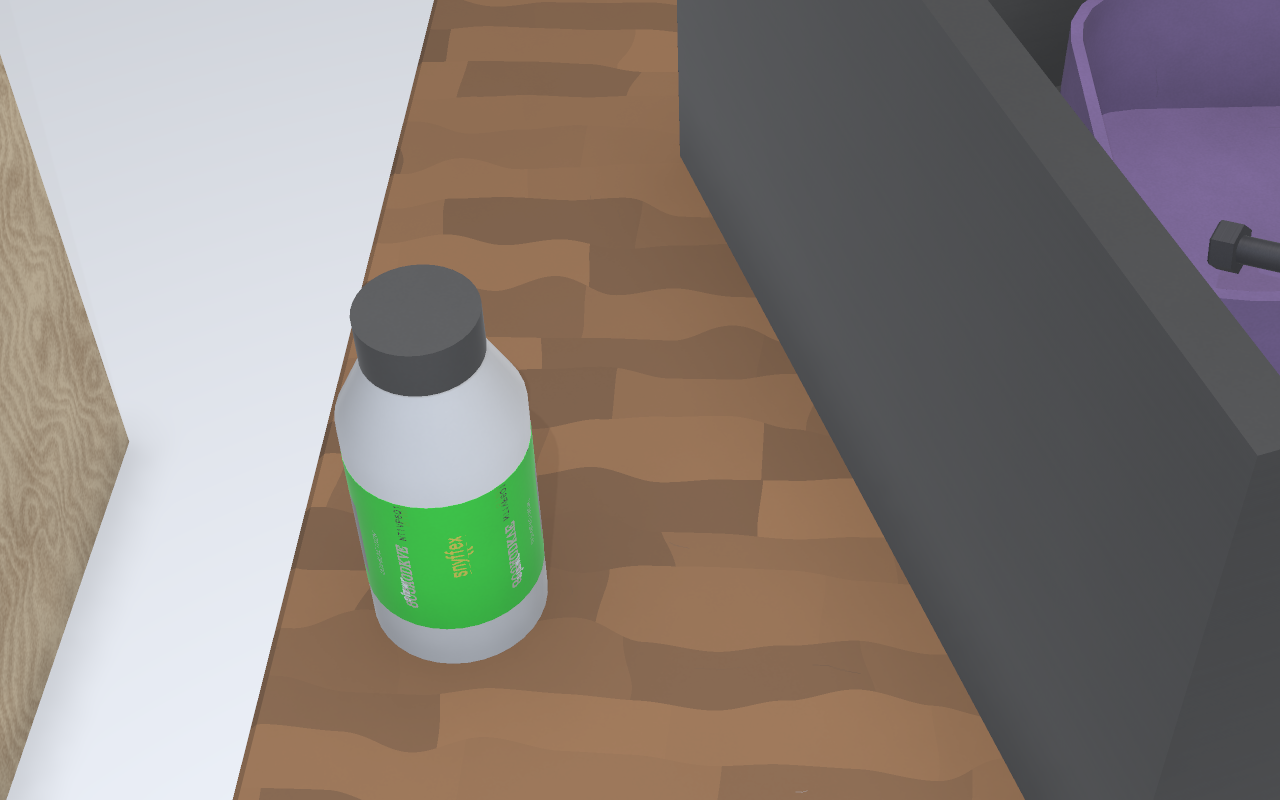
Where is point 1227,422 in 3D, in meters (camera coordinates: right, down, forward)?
(0.098, 0.004, 0.323)

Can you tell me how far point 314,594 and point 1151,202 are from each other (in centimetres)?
28.6

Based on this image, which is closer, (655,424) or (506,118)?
(655,424)

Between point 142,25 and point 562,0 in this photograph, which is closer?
point 562,0

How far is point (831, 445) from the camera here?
54.8 centimetres

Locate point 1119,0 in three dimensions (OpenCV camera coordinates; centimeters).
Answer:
(14.9, -12.4, 60.2)

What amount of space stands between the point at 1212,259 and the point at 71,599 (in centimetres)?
94.0

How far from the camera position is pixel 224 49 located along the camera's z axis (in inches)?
66.95

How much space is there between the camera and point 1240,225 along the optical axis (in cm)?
52.0

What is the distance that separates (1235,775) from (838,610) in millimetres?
133

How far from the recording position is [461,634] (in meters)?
0.491

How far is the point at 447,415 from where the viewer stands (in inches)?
17.42

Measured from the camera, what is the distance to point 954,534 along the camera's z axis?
469mm

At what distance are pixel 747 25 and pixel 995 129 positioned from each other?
0.515 feet

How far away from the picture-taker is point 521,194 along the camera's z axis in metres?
0.626

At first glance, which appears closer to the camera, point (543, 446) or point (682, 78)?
point (543, 446)

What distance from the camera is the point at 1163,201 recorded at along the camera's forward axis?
60.5 centimetres
